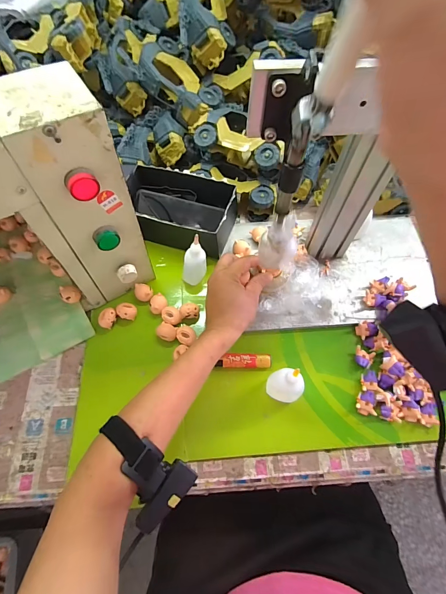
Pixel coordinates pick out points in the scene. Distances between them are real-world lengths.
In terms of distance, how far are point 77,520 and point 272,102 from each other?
38.4 cm

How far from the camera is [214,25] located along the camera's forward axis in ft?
1.707

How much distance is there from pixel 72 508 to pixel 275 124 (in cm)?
37.4

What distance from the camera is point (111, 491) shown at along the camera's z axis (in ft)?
0.916

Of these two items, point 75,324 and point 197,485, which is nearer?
point 197,485

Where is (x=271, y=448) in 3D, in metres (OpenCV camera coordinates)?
(0.064, 0.200, 0.414)

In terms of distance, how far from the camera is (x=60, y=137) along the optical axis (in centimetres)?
26.3

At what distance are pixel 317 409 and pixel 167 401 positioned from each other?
21.3 centimetres

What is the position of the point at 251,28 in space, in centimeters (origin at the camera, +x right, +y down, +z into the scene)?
(5.3, -50.8, 59.5)

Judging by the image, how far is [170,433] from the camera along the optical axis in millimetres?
335

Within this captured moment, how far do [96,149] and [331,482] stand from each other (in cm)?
46.1

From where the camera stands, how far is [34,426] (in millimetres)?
413

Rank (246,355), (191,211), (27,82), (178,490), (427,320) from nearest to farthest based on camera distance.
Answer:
(427,320) < (27,82) < (178,490) < (246,355) < (191,211)

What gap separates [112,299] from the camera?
492 millimetres

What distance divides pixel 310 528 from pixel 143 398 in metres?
0.346

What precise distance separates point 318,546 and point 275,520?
0.066 metres

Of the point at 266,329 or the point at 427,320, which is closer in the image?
the point at 427,320

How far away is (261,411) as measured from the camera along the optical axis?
1.419 ft

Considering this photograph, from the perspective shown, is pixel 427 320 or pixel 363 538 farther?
pixel 363 538

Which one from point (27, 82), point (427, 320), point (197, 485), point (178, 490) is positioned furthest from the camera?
point (197, 485)

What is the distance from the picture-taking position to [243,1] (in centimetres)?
55.9

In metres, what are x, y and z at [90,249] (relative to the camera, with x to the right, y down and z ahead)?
(-0.163, -0.059, 0.386)

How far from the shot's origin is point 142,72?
530 millimetres
